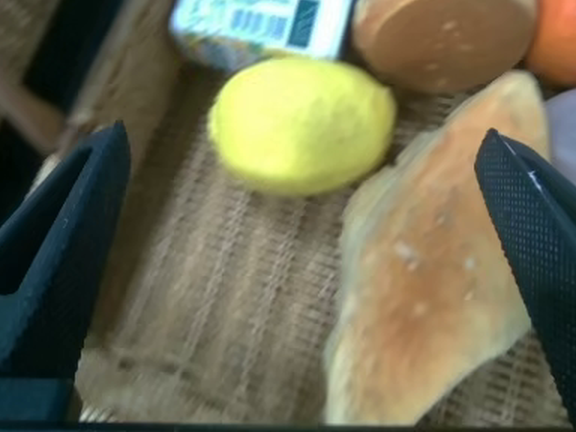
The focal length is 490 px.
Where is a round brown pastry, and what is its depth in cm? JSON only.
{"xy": [444, 14], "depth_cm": 19.4}
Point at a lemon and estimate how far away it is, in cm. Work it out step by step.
Location: (302, 111)
Edge pixels: (208, 119), (391, 135)
Size in the image = √((391 − 208)² + (135 − 119)²) = 184 px
Actual size ≈ 7.7 cm
Depth = focal length × actual size ÷ size in the image = 490 × 7.7 ÷ 184 = 20.5 cm
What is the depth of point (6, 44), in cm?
26.5
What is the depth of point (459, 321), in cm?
17.4
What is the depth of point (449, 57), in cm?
21.2
